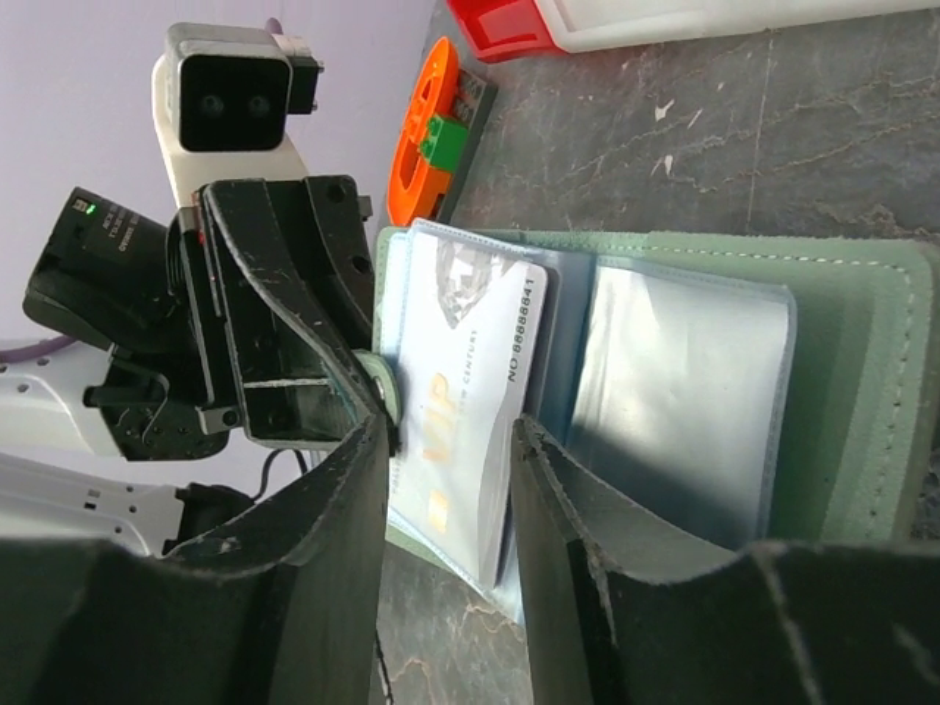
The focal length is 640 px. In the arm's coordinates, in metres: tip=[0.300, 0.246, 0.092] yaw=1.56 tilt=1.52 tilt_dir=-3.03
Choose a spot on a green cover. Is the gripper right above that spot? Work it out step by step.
Green cover: pixel (871, 287)
Spot straight below the gripper: (486, 433)
Offset right in the image ≈ 0.078 m
Offset up in the image ≈ 0.001 m
Image right, in the arm's axes = (cos(yaw), sin(yaw)) = (cos(1.56), sin(1.56)) = (0.011, 1.000)
Image up, in the arm's axes = (-sin(yaw), cos(yaw)) = (-1.000, 0.011)
Move = offset right · image right + offset up · image up = 0.078 · (0.011, 1.000) + 0.001 · (-1.000, 0.011) = (0.000, 0.078) m
Target = tip + move = (0.300, 0.246) + (0.000, 0.078) = (0.300, 0.324) m
Distance to move = √(0.000² + 0.078²) = 0.078 m
Lined up (within 0.02 m)? 0.078 ≥ 0.02, so no
